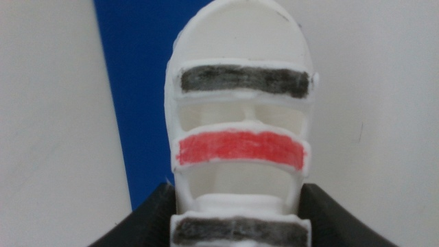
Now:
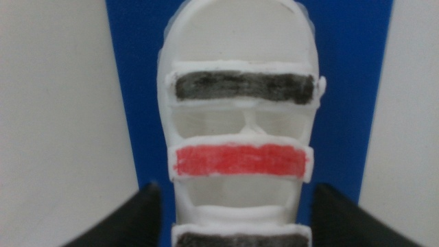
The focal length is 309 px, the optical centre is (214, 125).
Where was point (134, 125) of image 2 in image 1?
[114, 86]
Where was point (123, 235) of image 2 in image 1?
on the gripper
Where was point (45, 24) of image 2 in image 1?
[56, 19]
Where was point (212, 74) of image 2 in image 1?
moved
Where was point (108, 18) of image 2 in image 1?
[97, 16]
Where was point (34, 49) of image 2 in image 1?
[48, 35]
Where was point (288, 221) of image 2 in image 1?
moved
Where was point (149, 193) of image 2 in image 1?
on the gripper
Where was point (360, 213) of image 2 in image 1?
on the gripper
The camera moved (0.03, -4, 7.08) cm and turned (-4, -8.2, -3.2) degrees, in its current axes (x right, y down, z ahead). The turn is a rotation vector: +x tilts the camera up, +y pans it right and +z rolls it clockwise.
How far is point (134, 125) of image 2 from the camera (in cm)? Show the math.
Same point in image 1: (114, 86)
Lens distortion: small
With the camera's turn undone = (114, 86) rotated by (4, 8.2, 3.2) degrees = (163, 61)
Disparity in y = 61 - 125 = -64 px
Pixels from centre = 61 - 125 = -64 px
Depth = (focal length × move down - pixels from centre × move ahead) / disparity = (309 × (-4) - (-64) × 7.08) / (-64) = (-1236 - (-453.12)) / (-64) = -782.88 / (-64) = 12.2 cm
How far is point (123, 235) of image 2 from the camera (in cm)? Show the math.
Same point in image 1: it moves with the camera, so can't triangulate
Depth ≈ 7.8 cm
